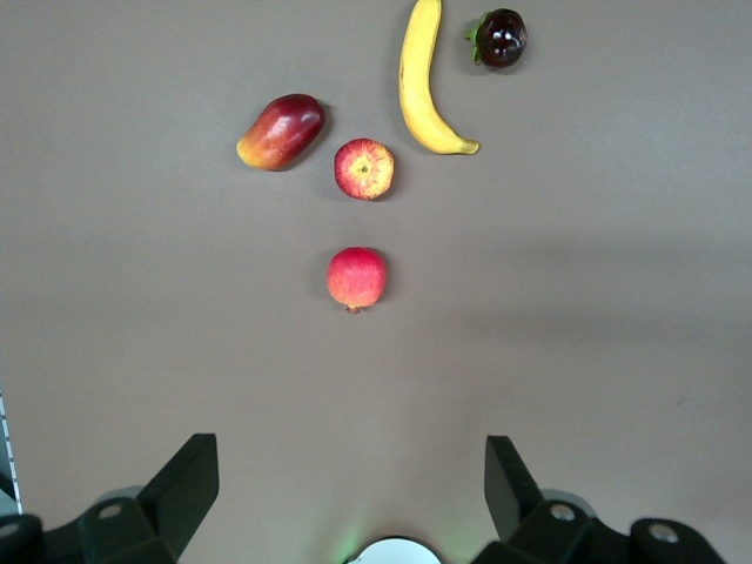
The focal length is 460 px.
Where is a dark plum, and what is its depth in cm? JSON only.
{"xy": [501, 38], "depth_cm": 50.8}
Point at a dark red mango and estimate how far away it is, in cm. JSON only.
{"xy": [281, 131], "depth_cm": 54.7}
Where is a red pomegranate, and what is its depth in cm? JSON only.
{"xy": [356, 277], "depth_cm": 56.8}
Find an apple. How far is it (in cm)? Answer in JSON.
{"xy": [364, 168], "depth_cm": 54.2}
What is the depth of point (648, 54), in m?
0.543
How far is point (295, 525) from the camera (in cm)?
73.7
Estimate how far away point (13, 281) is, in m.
0.684
